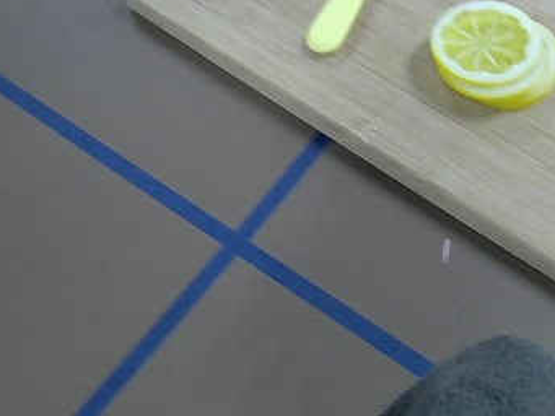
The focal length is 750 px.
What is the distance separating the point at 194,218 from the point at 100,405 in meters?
0.099

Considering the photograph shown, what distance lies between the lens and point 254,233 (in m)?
0.376

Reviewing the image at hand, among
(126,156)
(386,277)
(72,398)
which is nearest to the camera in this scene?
(72,398)

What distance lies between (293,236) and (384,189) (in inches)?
2.12

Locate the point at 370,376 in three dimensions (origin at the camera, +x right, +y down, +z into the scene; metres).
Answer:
(0.044, 0.079, 0.349)

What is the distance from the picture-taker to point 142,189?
1.260ft

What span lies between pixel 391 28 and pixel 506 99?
7.3 cm

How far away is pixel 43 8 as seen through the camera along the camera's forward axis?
1.394 feet

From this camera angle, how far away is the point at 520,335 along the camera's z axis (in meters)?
0.356

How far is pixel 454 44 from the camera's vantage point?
0.395m

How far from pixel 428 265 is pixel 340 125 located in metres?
0.084

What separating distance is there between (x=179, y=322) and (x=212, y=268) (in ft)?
0.100

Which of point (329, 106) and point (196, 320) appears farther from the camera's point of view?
point (329, 106)

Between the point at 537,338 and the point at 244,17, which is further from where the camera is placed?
the point at 244,17

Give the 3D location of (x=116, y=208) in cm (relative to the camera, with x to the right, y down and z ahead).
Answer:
(-8.0, 0.1, 38.0)

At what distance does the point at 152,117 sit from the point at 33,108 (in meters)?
0.061

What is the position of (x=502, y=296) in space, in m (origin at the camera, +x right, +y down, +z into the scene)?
(0.111, 0.044, 0.364)

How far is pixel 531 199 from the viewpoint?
0.375 meters

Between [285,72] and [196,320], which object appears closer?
[196,320]

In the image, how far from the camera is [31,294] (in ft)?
1.190

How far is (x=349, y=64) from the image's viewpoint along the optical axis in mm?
396

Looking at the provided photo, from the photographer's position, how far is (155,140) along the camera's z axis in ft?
1.294

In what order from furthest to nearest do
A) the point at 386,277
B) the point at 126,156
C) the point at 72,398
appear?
the point at 126,156 → the point at 386,277 → the point at 72,398
